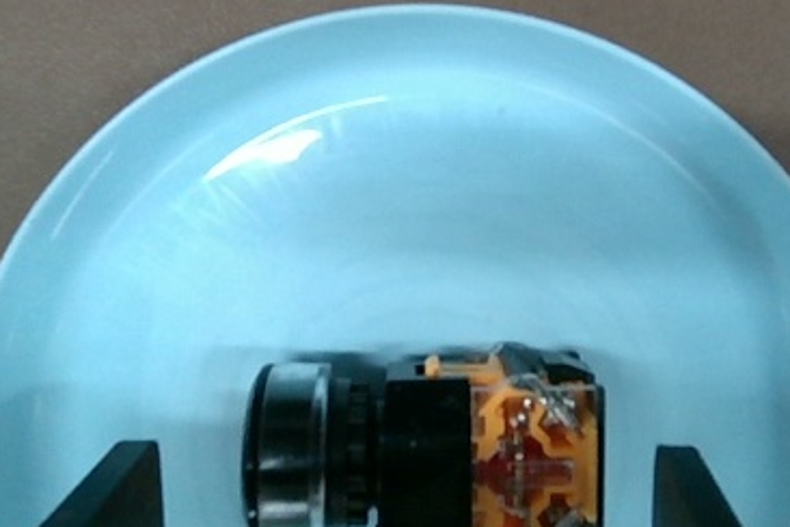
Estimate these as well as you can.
| TCP vertical move in camera frame for the plate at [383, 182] | up |
| the plate depth along approach from fingertips | 1.7 cm |
| L/R offset from the gripper to the plate | left: 0.6 cm |
